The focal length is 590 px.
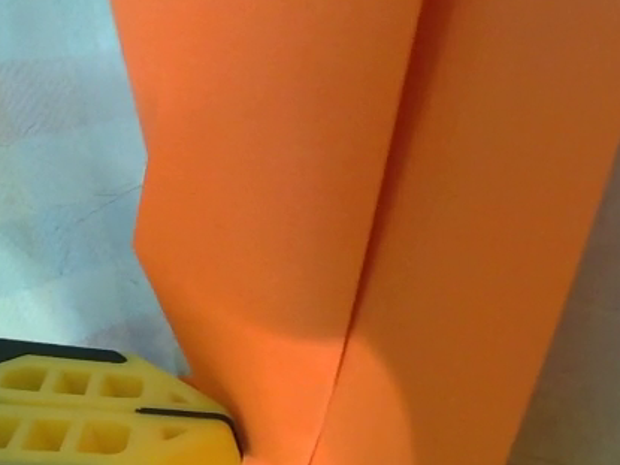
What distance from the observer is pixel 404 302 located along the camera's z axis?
0.09m

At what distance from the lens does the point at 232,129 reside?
4.06 inches

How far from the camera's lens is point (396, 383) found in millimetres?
89

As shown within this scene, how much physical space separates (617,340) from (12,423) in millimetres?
116

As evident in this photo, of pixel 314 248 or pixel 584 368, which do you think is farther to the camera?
pixel 314 248

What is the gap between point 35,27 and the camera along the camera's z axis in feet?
0.52

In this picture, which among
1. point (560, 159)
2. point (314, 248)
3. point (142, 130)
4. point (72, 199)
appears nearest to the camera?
point (560, 159)

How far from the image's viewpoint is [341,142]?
0.09m

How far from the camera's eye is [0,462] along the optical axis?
10.8 cm

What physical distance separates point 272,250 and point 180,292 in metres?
0.04

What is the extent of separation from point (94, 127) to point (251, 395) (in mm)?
80

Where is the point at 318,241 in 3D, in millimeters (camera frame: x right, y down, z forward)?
(1, 2, 96)

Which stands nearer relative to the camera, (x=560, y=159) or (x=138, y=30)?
(x=560, y=159)

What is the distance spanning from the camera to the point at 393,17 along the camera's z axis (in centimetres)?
7.6

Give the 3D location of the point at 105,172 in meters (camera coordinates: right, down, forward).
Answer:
(-0.054, -0.016, 0.152)

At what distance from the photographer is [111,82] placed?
0.14 m

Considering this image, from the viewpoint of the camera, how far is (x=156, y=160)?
121 millimetres

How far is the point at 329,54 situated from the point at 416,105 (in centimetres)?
1.6

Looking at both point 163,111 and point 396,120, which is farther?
point 163,111

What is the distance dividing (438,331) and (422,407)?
1.3 centimetres

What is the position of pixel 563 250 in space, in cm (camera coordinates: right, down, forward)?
(2.8, 0.2, 6.7)

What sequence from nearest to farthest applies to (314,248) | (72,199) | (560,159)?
(560,159)
(314,248)
(72,199)

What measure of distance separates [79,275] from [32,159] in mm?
42
